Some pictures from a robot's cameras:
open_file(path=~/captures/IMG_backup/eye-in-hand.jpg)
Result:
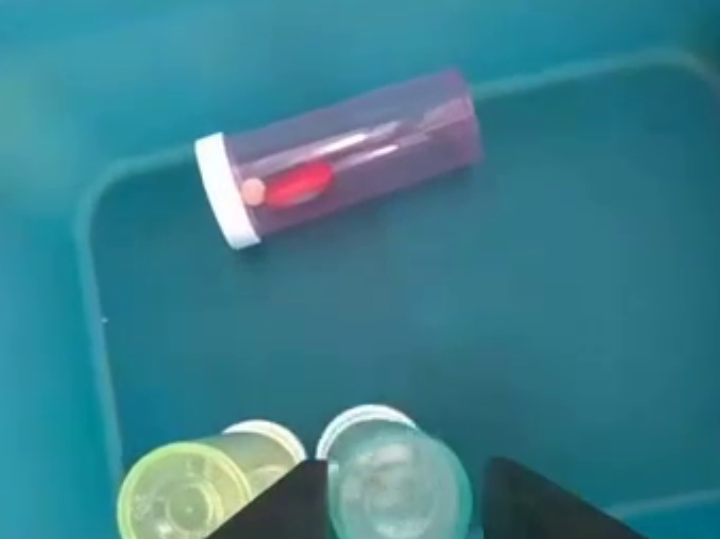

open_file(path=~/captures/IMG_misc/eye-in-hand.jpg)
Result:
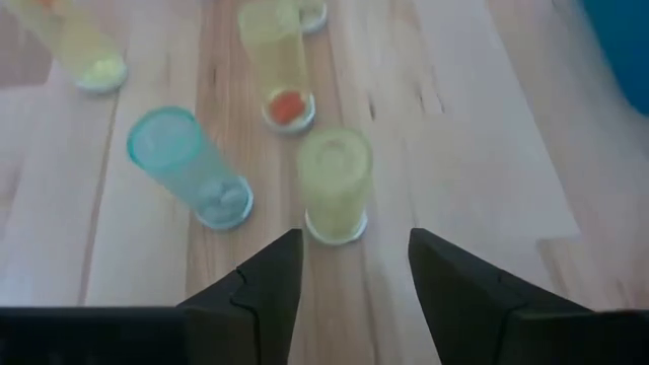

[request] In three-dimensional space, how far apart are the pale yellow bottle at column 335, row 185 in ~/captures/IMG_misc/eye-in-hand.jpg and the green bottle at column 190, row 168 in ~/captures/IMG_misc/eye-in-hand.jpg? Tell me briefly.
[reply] I get 4.5 cm.
